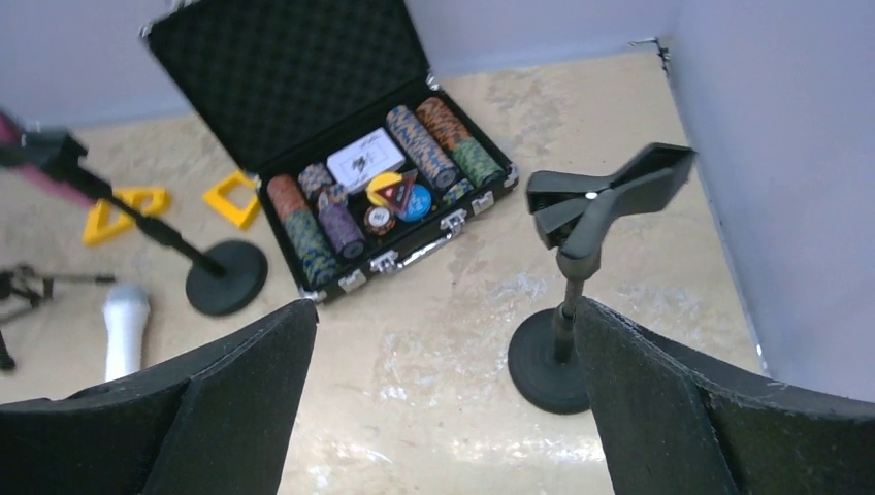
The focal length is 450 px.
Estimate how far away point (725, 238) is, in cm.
50.6
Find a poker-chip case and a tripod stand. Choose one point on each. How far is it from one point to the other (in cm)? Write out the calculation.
Poker-chip case: pixel (293, 71), depth ≈ 57.7 cm
Tripod stand: pixel (40, 296), depth ≈ 60.4 cm
Difference across the image ≈ 46.2 cm
Depth difference = 60.4 − 57.7 = 2.7 cm
Total distance = √(difference across the image² + depth difference²) = √(46.2² + 2.7²) = 46.3 cm
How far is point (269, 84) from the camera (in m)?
0.572
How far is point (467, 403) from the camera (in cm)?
46.7
